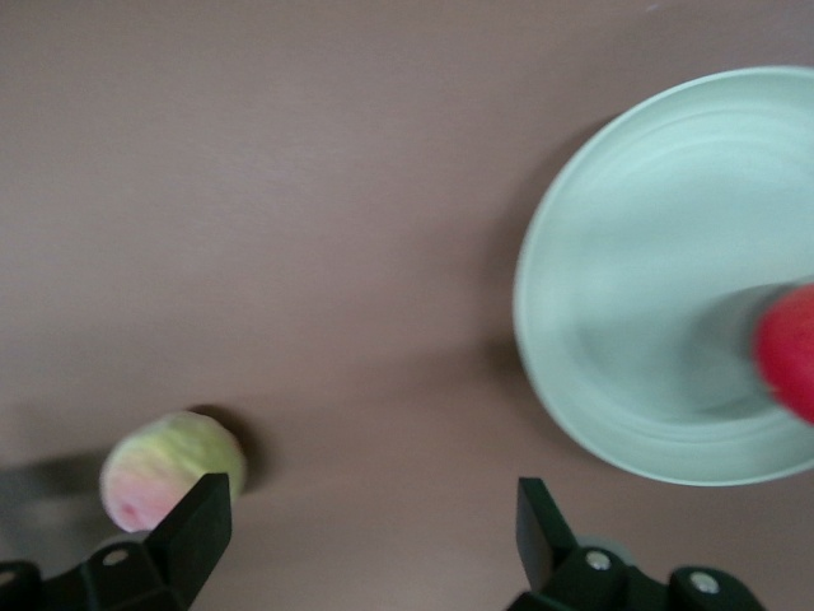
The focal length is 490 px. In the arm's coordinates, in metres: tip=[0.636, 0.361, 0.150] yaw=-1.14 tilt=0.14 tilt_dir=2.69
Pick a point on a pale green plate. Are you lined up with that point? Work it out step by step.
Pale green plate: pixel (677, 222)
Where the gripper would land: (417, 352)
Gap right in the picture ≈ 0.148 m
Gap up in the picture ≈ 0.080 m
Picture right, in the arm's axes = (cos(yaw), sin(yaw)) = (cos(-1.14), sin(-1.14)) = (0.418, -0.909)
Picture up, in the arm's axes = (-sin(yaw), cos(yaw)) = (0.909, 0.418)
Move = gap right * picture right + gap up * picture up = 0.148 * (0.418, -0.909) + 0.080 * (0.909, 0.418) = (0.135, -0.101) m
New position = tip + move = (0.636, 0.361) + (0.135, -0.101) = (0.771, 0.260) m
Length of the move = sqrt(0.135^2 + (-0.101)^2) = 0.169 m
Lined up (within 0.02 m)? 0.169 >= 0.02, so no
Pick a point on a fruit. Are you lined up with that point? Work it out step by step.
Fruit: pixel (159, 461)
Where the gripper would land: (417, 352)
Gap right in the picture ≈ -0.144 m
Gap up in the picture ≈ -0.050 m
Picture right, in the arm's axes = (cos(yaw), sin(yaw)) = (cos(-1.14), sin(-1.14)) = (0.418, -0.909)
Picture up, in the arm's axes = (-sin(yaw), cos(yaw)) = (0.909, 0.418)
Move = gap right * picture right + gap up * picture up = -0.144 * (0.418, -0.909) + (-0.050) * (0.909, 0.418) = (-0.106, 0.110) m
New position = tip + move = (0.636, 0.361) + (-0.106, 0.110) = (0.530, 0.471) m
Length of the move = sqrt((-0.106)^2 + 0.110^2) = 0.153 m
Lined up (within 0.02 m)? 0.153 >= 0.02, so no
